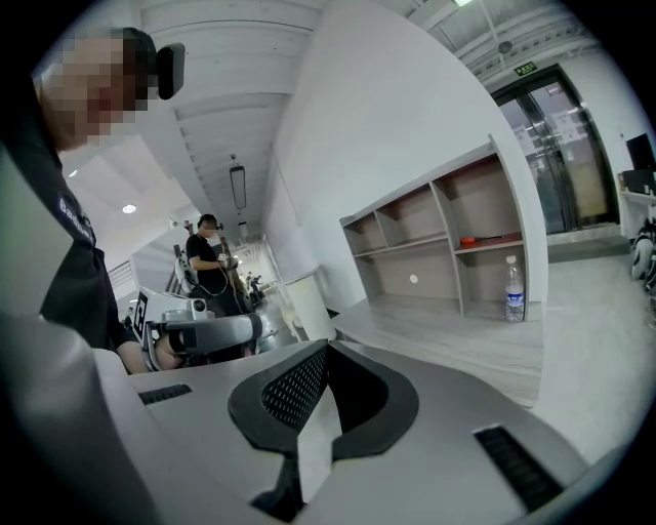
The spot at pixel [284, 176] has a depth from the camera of 175.9cm.
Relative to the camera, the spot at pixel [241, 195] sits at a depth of 206.9cm.
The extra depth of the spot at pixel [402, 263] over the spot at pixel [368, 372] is 76.3cm.
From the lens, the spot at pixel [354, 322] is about 83.3cm away.
